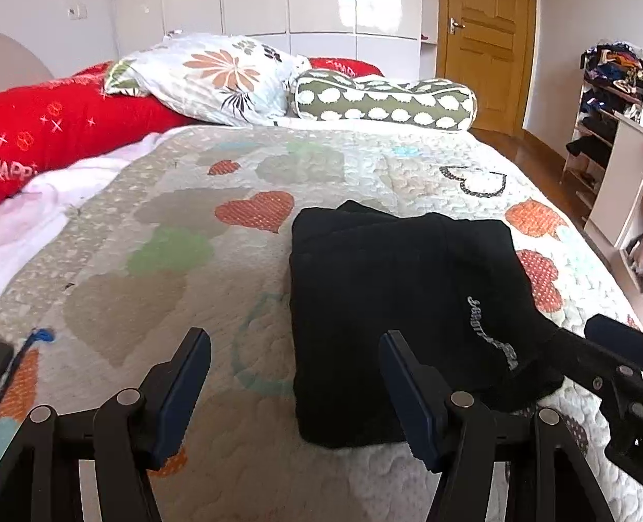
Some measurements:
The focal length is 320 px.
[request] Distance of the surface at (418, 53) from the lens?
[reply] About 171.8 cm.
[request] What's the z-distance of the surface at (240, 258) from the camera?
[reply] Somewhere near 29.1 cm.
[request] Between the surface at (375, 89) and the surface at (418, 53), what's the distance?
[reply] Around 157.7 cm, point to point.
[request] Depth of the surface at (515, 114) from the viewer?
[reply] Approximately 243.2 cm.
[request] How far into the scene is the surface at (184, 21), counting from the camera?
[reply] Maybe 153.4 cm.
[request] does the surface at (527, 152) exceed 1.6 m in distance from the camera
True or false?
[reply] true
